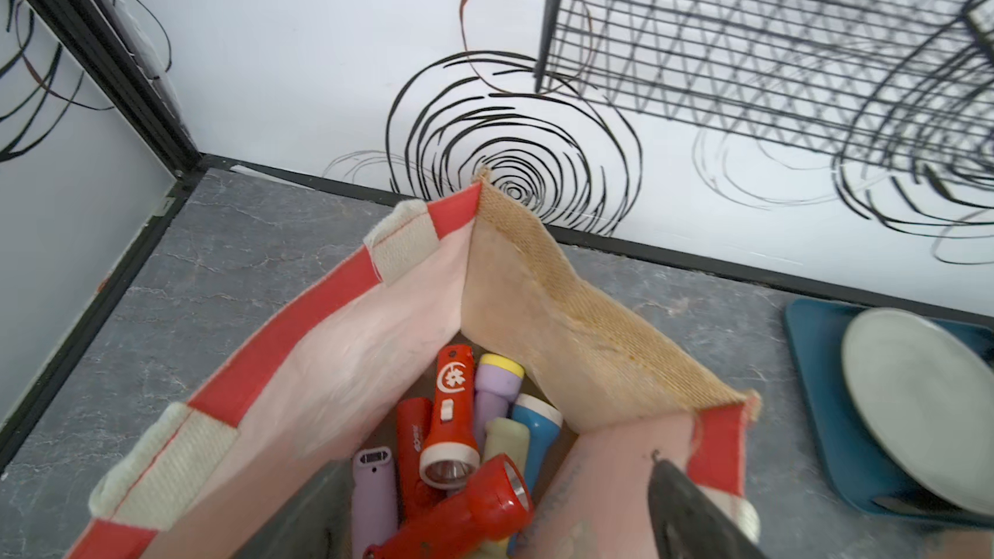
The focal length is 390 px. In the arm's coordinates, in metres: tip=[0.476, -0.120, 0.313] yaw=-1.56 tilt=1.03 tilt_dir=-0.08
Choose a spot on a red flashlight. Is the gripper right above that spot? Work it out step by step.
Red flashlight: at (489, 511)
Where the gripper would land: (455, 496)
Error right in the image ≈ 0.022 m
Error up in the image ≈ -0.009 m
Image right, in the arm's axes = (cos(yaw), sin(yaw)) = (cos(-1.56), sin(-1.56)) = (0.011, -1.000)
Image up, in the arm's axes = (-sin(yaw), cos(yaw)) = (1.000, 0.011)
Move = error right × image right + error up × image up = 0.022 × (0.011, -1.000) + (-0.009) × (1.000, 0.011) = (-0.009, -0.022) m
New position = tip + move = (0.476, -0.120) + (-0.009, -0.022) = (0.467, -0.142) m
Length of the move = √((-0.009)² + (-0.022)²) = 0.024 m
Lined up (within 0.02 m)? 0.024 ≥ 0.02, so no
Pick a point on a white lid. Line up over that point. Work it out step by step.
White lid: at (525, 399)
Where the gripper would land: (455, 496)
Error right in the image ≈ 0.063 m
Error up in the image ≈ 0.072 m
Image right, in the arm's axes = (cos(yaw), sin(yaw)) = (cos(-1.56), sin(-1.56)) = (0.011, -1.000)
Image up, in the arm's axes = (-sin(yaw), cos(yaw)) = (1.000, 0.011)
Move = error right × image right + error up × image up = 0.063 × (0.011, -1.000) + 0.072 × (1.000, 0.011) = (0.073, -0.062) m
New position = tip + move = (0.476, -0.120) + (0.073, -0.062) = (0.549, -0.182) m
Length of the move = √(0.073² + (-0.062)²) = 0.096 m
Lined up before the move (within 0.02 m)? 0.096 ≥ 0.02, so no
